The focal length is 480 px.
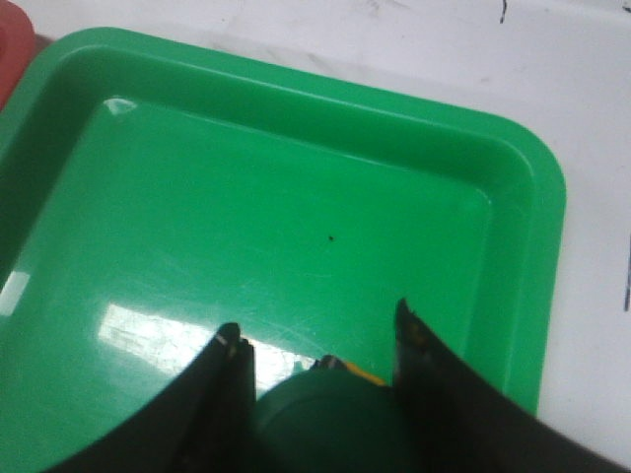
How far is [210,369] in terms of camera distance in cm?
8.9

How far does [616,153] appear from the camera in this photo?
24.5 cm

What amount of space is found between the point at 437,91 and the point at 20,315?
0.768ft

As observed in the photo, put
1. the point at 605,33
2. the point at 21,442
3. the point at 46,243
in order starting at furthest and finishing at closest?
the point at 605,33 → the point at 46,243 → the point at 21,442

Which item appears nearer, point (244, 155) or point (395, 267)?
point (395, 267)

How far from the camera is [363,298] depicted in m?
0.224

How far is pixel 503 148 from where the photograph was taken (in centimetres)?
21.7

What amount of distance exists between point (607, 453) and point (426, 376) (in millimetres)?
163

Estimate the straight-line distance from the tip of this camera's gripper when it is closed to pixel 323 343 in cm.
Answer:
10.3

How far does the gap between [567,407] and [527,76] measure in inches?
6.55

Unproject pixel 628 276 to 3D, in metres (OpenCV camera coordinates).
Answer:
(0.144, 0.023, 0.224)

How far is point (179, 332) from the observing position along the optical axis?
0.726 ft

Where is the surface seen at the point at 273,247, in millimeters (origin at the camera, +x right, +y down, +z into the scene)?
(-19, 11, 233)

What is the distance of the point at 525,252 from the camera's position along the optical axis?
0.202 m

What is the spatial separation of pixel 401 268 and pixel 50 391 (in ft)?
0.543

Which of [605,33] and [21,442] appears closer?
[21,442]

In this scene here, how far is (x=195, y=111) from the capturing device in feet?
0.843

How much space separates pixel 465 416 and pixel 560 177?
0.553 ft

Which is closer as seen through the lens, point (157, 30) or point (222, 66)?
point (222, 66)

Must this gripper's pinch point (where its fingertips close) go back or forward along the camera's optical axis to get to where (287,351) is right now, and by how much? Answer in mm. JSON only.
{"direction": "forward", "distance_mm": 101}

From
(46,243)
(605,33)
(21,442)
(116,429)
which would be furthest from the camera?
(605,33)

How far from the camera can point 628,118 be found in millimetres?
251

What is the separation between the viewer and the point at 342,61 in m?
0.270

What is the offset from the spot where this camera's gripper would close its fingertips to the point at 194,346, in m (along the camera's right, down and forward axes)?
(-0.056, 0.023, 0.102)

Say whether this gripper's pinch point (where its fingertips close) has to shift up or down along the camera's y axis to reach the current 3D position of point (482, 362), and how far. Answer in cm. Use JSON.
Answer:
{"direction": "down", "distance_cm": 2.4}

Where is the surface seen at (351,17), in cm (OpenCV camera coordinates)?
(2.2, -11.9, 28.0)

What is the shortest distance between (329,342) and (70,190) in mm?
150
